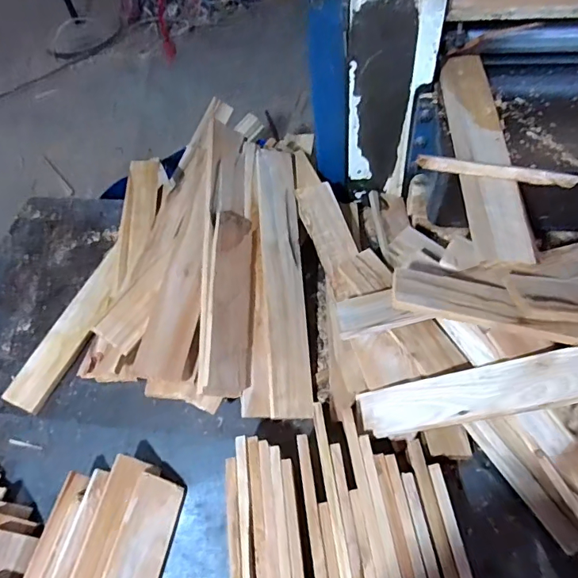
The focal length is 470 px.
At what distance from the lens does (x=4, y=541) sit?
2.054 ft

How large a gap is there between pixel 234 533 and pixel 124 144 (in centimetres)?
193.9

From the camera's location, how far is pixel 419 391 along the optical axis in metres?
0.65

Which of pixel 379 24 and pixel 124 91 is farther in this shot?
pixel 124 91

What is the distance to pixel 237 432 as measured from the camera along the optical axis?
0.71 m

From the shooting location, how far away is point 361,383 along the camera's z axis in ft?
2.35

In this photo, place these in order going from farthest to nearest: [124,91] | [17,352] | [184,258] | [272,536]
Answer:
[124,91] > [17,352] > [184,258] > [272,536]

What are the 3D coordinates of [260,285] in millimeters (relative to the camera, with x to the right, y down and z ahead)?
(-46, -6, 759)

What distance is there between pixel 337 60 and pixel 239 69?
65.57 inches

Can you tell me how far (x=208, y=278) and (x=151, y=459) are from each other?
0.29m

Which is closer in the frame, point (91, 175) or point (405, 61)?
point (405, 61)

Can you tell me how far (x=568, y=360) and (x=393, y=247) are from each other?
0.32m

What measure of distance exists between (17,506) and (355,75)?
803 mm

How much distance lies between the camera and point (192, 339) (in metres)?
0.69

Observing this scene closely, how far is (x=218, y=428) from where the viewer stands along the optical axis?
0.72m

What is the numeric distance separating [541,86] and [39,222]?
3.227 ft

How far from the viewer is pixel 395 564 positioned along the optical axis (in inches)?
21.48

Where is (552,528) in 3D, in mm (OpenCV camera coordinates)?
(334, 304, 589)

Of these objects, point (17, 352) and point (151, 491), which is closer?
point (151, 491)

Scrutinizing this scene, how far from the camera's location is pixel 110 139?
213.3 cm

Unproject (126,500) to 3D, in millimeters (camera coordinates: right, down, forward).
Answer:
(-224, 292, 645)

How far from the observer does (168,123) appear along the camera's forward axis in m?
2.20

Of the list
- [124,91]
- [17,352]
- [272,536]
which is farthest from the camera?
[124,91]
